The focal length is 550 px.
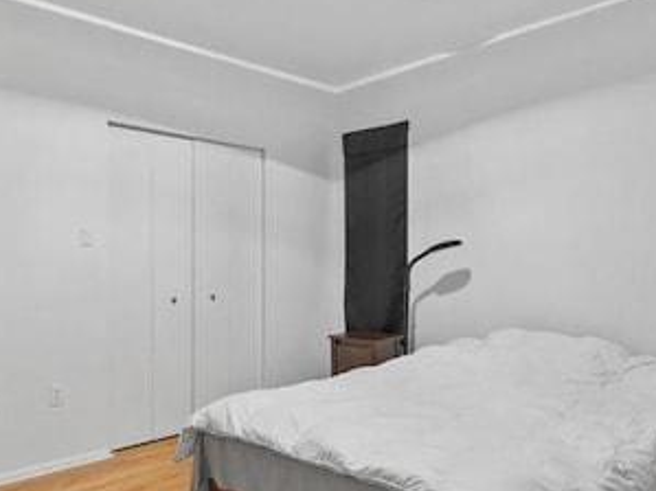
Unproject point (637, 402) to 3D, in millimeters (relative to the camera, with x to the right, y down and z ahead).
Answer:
(1250, 635, 2195)

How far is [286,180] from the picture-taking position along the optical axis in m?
4.27

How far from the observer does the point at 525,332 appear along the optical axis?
307 centimetres

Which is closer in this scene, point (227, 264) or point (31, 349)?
point (31, 349)

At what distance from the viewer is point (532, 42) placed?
133 inches

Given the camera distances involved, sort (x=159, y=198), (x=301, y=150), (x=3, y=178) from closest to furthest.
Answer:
(x=3, y=178)
(x=159, y=198)
(x=301, y=150)

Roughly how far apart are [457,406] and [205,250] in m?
2.16

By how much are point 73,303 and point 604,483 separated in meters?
2.75

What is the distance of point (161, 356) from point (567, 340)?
95.9 inches

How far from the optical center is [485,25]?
3337mm

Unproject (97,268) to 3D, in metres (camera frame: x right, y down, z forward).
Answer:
(-1.34, 0.14, 3.22)

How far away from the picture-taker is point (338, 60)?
393cm

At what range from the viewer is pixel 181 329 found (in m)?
3.65

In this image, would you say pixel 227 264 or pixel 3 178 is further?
pixel 227 264

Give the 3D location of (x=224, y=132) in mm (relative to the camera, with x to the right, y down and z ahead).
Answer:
(-717, -784, 3882)

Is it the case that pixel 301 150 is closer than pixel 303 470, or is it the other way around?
pixel 303 470

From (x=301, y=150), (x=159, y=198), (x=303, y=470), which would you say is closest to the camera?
(x=303, y=470)

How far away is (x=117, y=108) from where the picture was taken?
3337 mm

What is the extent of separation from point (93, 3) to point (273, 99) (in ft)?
4.68

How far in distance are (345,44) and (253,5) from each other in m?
0.76

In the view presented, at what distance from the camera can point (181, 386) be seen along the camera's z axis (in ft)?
12.0

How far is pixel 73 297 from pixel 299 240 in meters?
1.79

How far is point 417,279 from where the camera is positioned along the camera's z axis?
13.0 ft
